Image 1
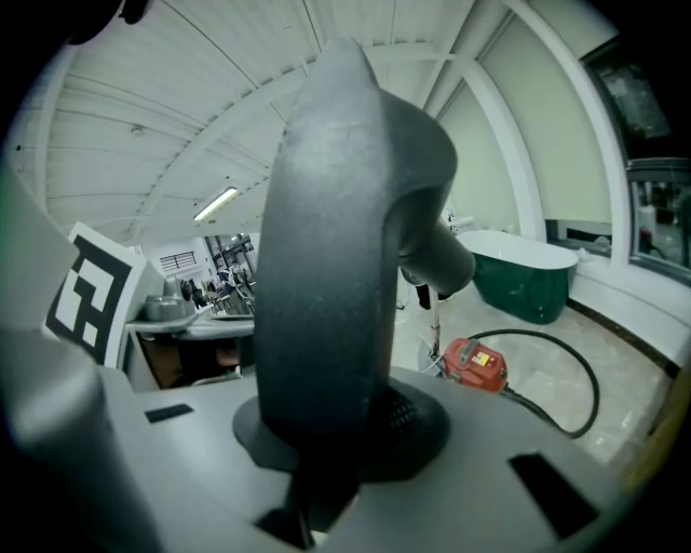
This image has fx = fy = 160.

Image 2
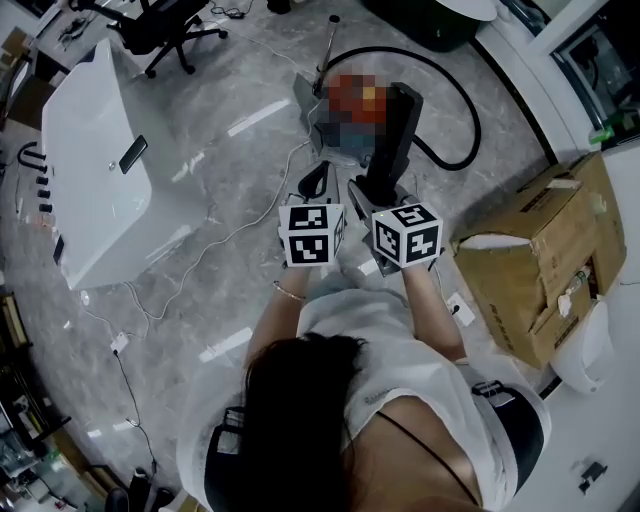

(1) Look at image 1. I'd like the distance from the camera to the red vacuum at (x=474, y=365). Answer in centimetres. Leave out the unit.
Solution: 51
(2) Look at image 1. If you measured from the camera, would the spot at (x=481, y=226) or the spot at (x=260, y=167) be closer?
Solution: spot at (x=481, y=226)
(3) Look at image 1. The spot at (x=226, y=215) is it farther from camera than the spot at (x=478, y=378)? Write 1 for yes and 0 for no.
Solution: 1
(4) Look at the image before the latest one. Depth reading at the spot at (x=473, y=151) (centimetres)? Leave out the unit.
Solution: 150
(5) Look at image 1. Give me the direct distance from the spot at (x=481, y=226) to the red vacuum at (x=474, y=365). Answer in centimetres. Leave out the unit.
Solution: 234
